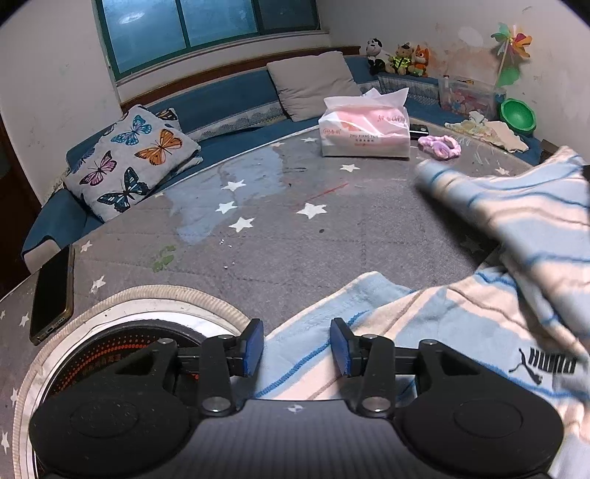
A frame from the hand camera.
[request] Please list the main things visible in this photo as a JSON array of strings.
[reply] ["smartphone", "butterfly-patterned cushion", "plain cushion", "blue sofa", "pack of tissues", "scrunchie", "striped fabric", "plush toys", "pinwheel", "green plastic container", "window", "star-patterned tablecloth", "black gripper"]
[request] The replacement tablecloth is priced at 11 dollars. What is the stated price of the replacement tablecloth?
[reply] 11 dollars
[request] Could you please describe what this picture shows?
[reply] The picture shows a black gripper over a table with a grey star-patterned cloth, on which striped fabric, a phone and a pack of tissues lie, with a blue sofa and cushions along the wall behind it.
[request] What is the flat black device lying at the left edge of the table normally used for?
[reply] It is normally used for making calls, sending messages and running applications.
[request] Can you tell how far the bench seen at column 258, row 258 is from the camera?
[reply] 0.23 metres
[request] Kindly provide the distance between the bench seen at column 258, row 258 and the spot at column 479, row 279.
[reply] 0.18 metres
